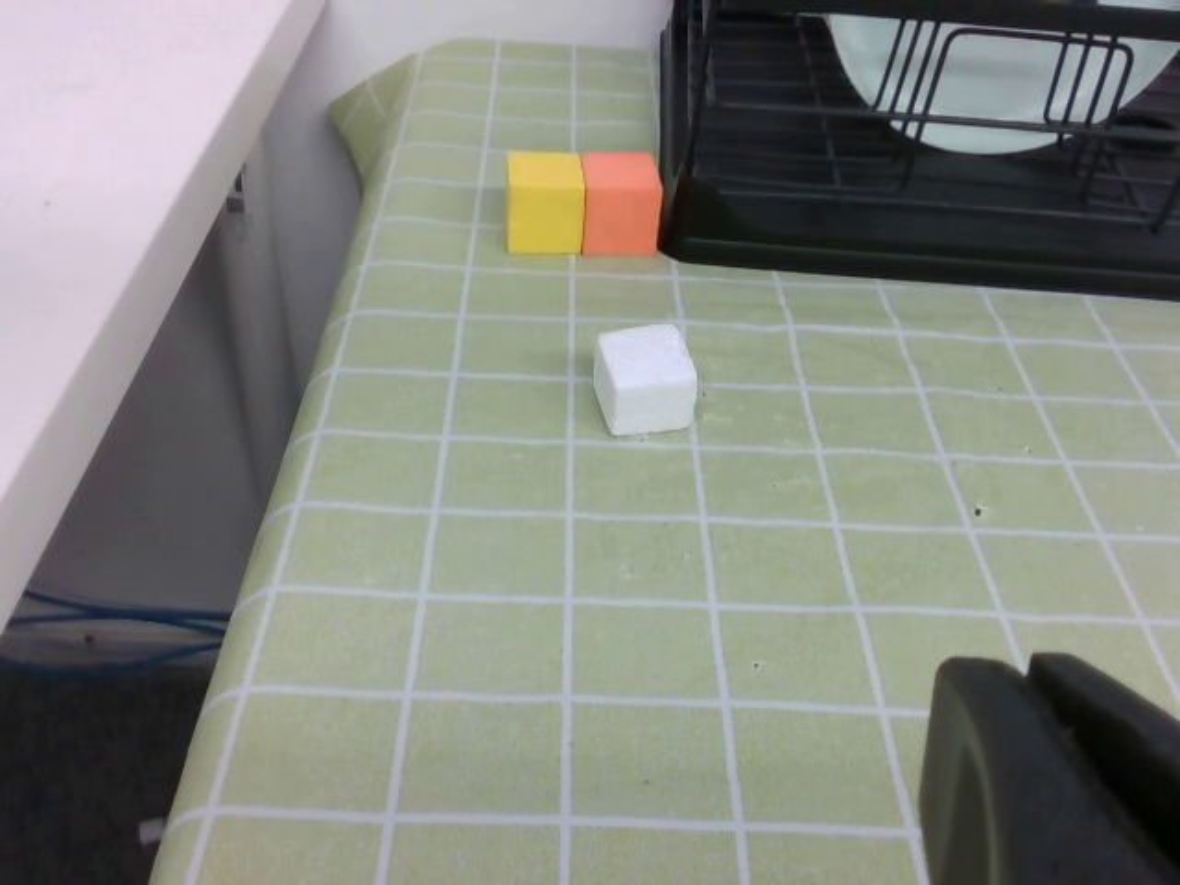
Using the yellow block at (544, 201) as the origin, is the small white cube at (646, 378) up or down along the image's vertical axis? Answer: Down
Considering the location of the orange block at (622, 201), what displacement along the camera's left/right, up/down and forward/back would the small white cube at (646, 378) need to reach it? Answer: Left 0.006 meters, up 0.092 meters, forward 0.099 meters
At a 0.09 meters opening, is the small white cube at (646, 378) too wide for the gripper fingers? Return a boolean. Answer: False
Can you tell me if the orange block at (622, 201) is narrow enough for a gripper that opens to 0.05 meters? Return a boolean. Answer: True
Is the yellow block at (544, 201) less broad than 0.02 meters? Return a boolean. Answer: False
